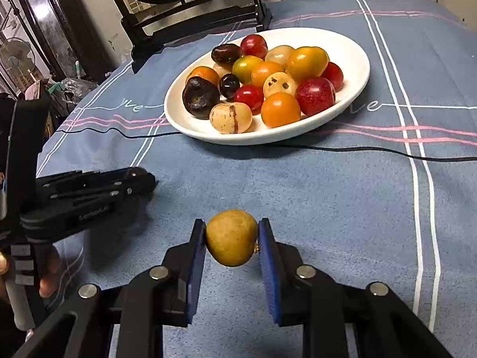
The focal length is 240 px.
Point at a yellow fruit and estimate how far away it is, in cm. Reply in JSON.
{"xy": [232, 242], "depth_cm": 11.1}
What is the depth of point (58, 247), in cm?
23.3
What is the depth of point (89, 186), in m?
0.220
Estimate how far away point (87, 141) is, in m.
0.378
